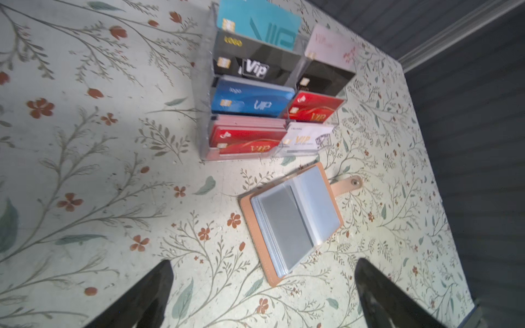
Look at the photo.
Which way in the frame, right or left, does the card holder near [292, 224] need to be nudged to align with the gripper? Return JSON.
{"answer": "left"}
The card holder near [292, 224] stays where it is. Does the credit cards need to move up or down in the image to get there? Return JSON.
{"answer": "down"}
Horizontally in the frame, is the credit cards to the right or left of the hand? Return JSON.
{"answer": "left"}
